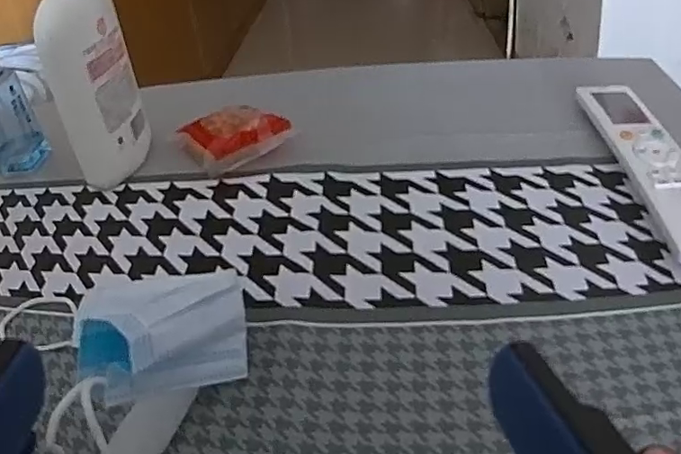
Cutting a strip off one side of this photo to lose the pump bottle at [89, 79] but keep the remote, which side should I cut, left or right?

left

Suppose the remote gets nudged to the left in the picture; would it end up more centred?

yes

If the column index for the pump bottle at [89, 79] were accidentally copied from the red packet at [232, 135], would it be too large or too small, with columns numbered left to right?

too large

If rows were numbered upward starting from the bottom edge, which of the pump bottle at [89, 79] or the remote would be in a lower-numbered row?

the remote

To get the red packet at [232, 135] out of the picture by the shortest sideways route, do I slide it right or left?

left

